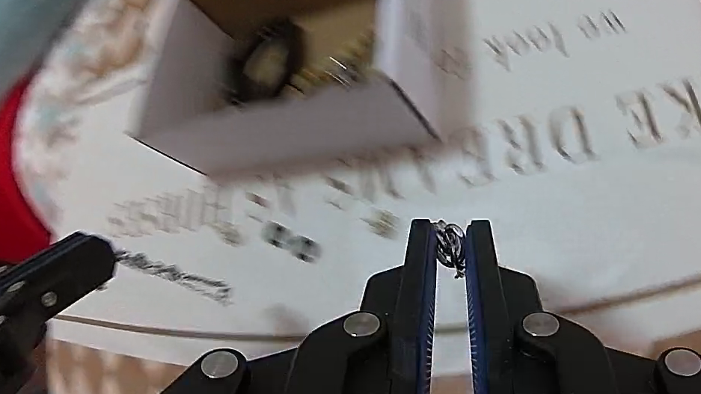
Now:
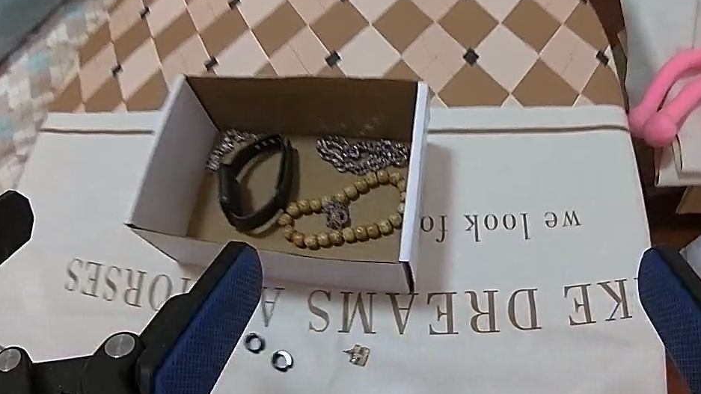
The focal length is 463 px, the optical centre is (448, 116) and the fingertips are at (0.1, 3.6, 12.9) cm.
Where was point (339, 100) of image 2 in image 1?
out of view
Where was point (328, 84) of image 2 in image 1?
out of view
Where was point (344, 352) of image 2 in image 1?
[369, 225]
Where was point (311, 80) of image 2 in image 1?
out of view
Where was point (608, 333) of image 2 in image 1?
[682, 149]
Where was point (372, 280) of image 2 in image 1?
[377, 125]
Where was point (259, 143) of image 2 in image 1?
[266, 32]
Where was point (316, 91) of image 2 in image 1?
out of view
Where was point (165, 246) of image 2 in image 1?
[180, 154]
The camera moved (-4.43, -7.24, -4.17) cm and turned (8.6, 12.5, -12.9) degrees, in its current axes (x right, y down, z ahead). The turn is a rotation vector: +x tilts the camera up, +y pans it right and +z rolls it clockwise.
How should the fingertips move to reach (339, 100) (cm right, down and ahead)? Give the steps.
In image 1: out of view, so can't triangulate
Depth by eye ~ 31.3 cm
Right of the camera = (x - centre x) * depth / focal length = (339 - 448) * 31.3 / 463 = -7.4 cm
Down from the camera = (y - centre y) * depth / focal length = (100 - 116) * 31.3 / 463 = -1.1 cm
From the fingertips = (right, down, depth) - fingertips = (-7.4, -1.1, 31.3) - (0.1, 3.6, 12.9) = (-7.5, -4.7, 18.4) cm
Would closing now pinch that exact spot? no
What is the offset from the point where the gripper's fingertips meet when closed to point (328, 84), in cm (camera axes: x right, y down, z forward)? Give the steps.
In image 1: out of view, so can't triangulate
Depth by eye ~ 30.0 cm
Right of the camera = (x - centre x) * depth / focal length = (328 - 448) * 30.0 / 463 = -7.8 cm
Down from the camera = (y - centre y) * depth / focal length = (84 - 116) * 30.0 / 463 = -2.1 cm
From the fingertips = (right, down, depth) - fingertips = (-7.8, -2.1, 30.0) - (0.1, 3.6, 12.9) = (-7.9, -5.7, 17.1) cm
Would closing now pinch that exact spot? no
